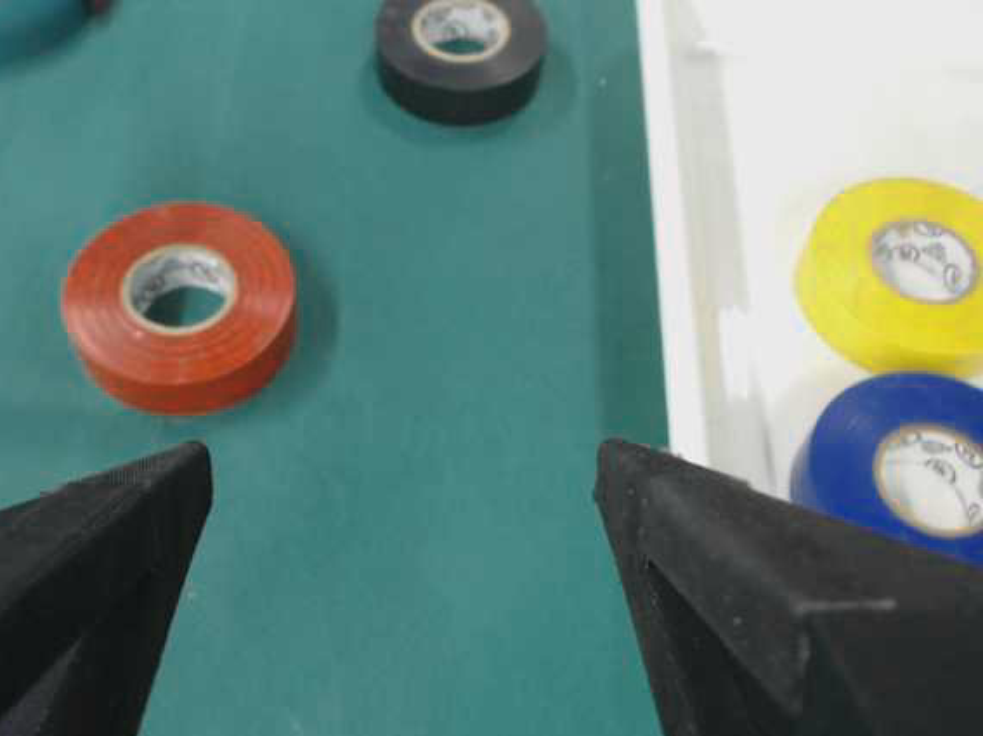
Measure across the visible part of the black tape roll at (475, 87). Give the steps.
Physical size ≈ 6.0 cm
Opposite edges: (378, 62), (541, 62)
Apparent size = 541 - 378 = 163 px
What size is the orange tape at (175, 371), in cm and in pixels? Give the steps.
Physical size ≈ 7.1 cm
Opposite edges: (63, 308), (293, 308)
Apparent size = 293 - 63 = 230 px
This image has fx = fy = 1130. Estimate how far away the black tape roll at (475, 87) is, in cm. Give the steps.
Distance = focal length * physical size / apparent size = 1130 * 6.0 / 163 = 41.6 cm
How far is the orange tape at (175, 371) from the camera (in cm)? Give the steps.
Distance = focal length * physical size / apparent size = 1130 * 7.1 / 230 = 34.9 cm
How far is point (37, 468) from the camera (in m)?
0.341
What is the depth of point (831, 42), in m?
0.442
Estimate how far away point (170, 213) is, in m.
0.372
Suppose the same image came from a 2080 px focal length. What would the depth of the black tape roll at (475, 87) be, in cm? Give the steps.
Distance = focal length * physical size / apparent size = 2080 * 6.0 / 163 = 76.6 cm
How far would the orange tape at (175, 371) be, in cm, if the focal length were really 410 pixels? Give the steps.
Distance = focal length * physical size / apparent size = 410 * 7.1 / 230 = 12.7 cm
